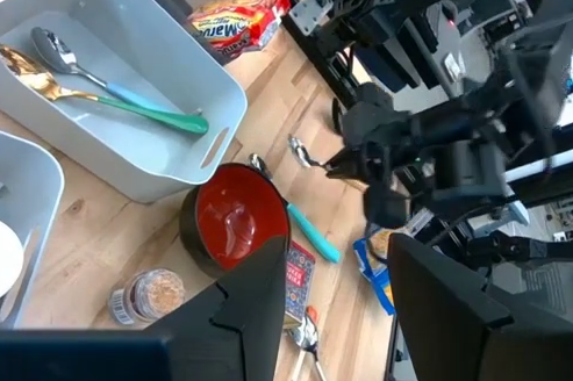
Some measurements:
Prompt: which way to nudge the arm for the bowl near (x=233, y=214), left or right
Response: left

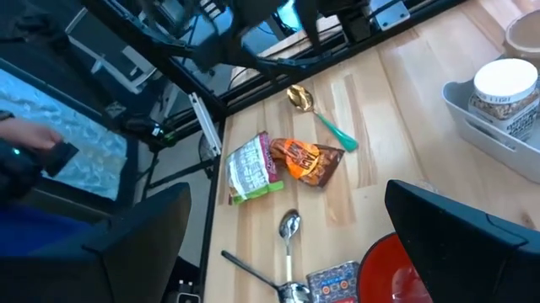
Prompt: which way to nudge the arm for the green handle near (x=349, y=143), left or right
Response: right

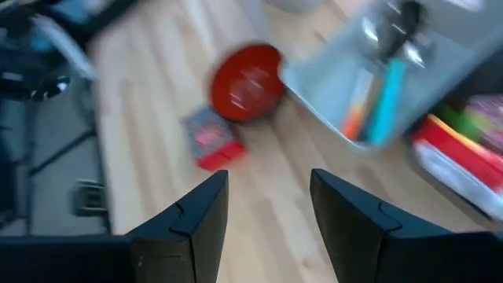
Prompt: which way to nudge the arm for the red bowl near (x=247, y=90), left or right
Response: left

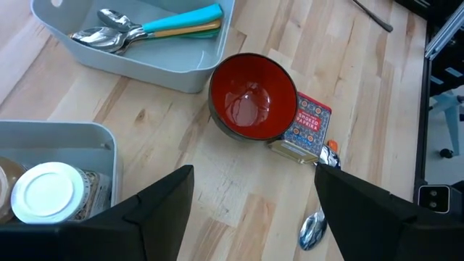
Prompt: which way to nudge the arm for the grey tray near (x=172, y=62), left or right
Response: left

